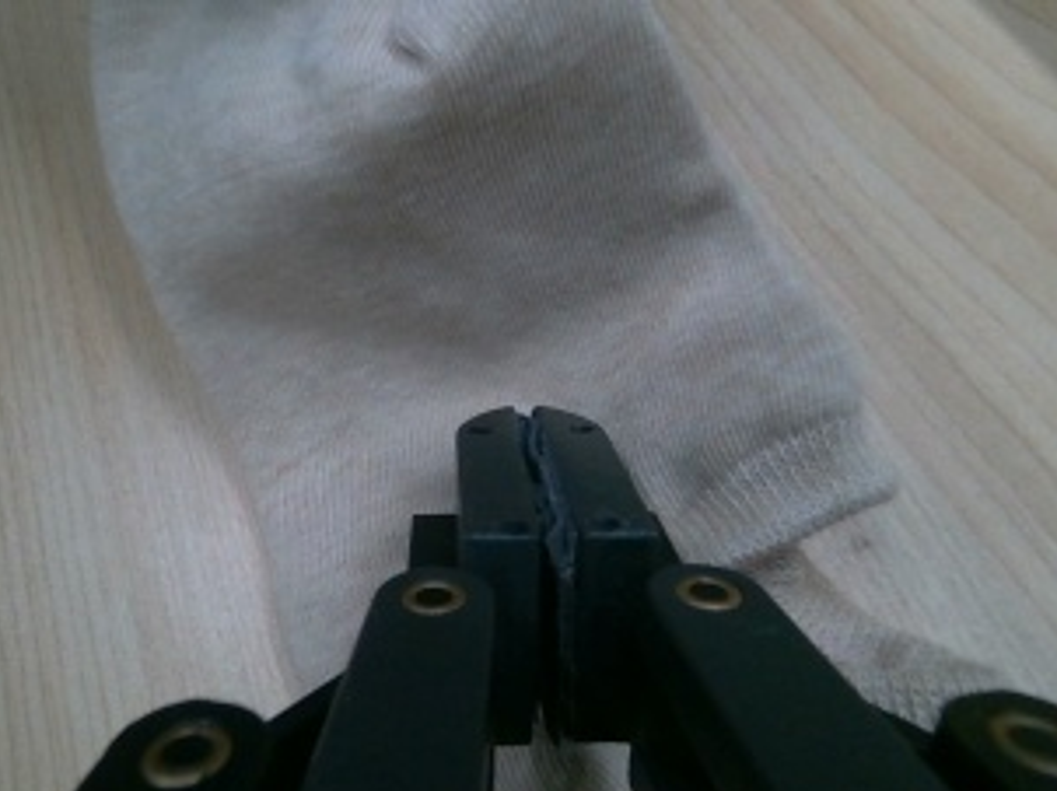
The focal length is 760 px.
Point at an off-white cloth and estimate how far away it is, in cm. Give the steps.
Location: (446, 236)
Edge pixels: (238, 463), (782, 259)
Apparent size = sqrt((782 - 238)^2 + (463 - 259)^2) = 581 px
Actual size ≈ 8.6 cm
Depth = focal length * actual size / apparent size = 760 * 8.6 / 581 = 11.2 cm
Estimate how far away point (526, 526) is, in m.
0.070
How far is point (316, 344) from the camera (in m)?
0.117
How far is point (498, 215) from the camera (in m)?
0.118
